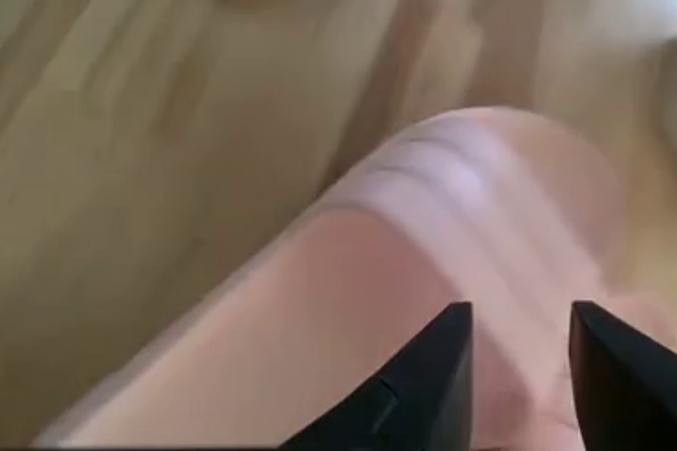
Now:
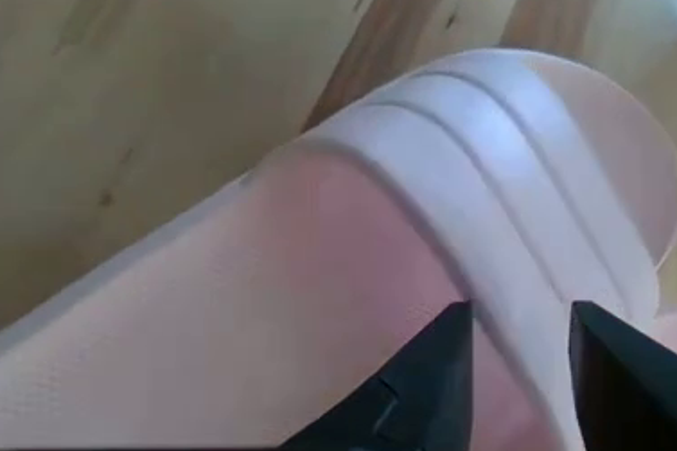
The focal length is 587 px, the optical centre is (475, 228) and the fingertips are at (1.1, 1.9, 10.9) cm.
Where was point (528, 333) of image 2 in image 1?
[509, 333]
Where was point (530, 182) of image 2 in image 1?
[495, 214]
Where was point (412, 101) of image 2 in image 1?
[402, 165]
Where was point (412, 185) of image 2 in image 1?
[409, 227]
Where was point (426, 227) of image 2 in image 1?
[422, 255]
